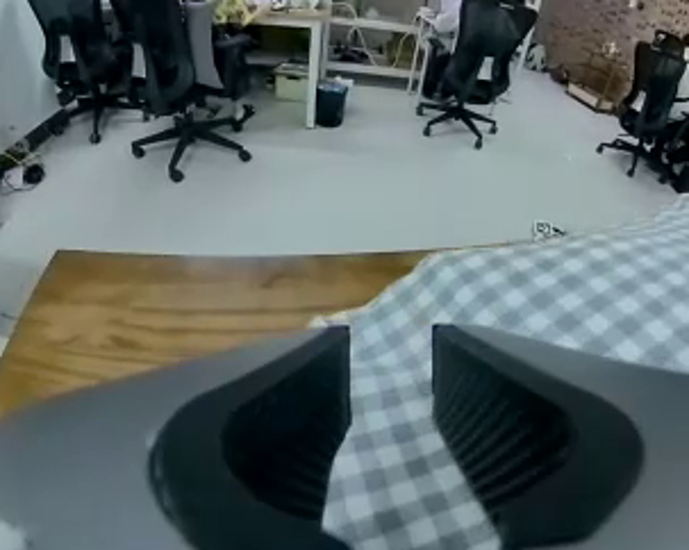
Which lies at the greater depth: the spot at pixel 642,30 or the spot at pixel 380,173?
the spot at pixel 642,30
Determine whether the spot at pixel 453,198 is positioned farther from the camera than the spot at pixel 610,12. Reply YES or NO.
NO
From the camera's point of view, which is nearer: the spot at pixel 671,185 or the spot at pixel 503,210?
the spot at pixel 503,210
Checking: how far is the spot at pixel 683,26 from the spot at pixel 380,173? Round it.
roughly 336 cm
Guess how far the spot at pixel 683,26 is from the lens. Round it.
roughly 173 cm
what is distance between the spot at pixel 671,185 and the spot at pixel 642,30
Round it.
roughly 192 cm
